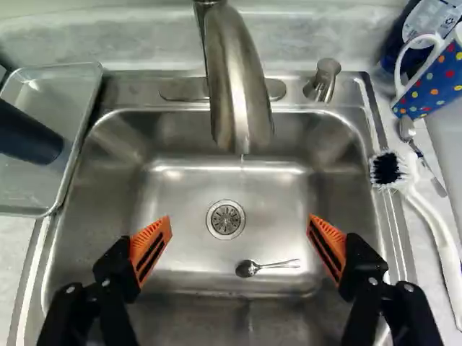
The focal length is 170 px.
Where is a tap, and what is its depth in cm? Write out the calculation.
Pixel: (234, 79)
Opposite edges: (206, 79), (263, 71)
Size in the image = √((263 - 206)² + (79 - 71)²) = 58 px
Physical size ≈ 4.5 cm
Distance = focal length × physical size / size in the image = 170 × 4.5 / 58 = 13.2 cm
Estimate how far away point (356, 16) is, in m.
0.294
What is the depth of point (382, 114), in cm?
33.7
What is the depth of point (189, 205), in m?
0.500
